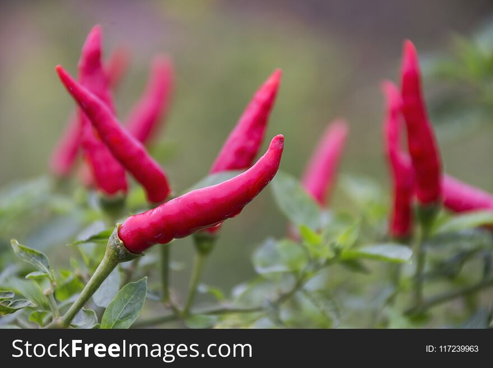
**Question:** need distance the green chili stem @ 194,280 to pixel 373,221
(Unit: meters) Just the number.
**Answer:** 0.088

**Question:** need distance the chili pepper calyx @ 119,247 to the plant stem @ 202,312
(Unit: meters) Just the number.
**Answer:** 0.052

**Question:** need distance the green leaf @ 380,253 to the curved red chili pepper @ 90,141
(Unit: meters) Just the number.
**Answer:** 0.099

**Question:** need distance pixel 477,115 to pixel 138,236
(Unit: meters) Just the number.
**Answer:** 0.190

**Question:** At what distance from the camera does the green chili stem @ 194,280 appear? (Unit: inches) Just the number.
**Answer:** 11.1

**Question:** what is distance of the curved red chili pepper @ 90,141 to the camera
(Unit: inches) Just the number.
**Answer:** 11.6

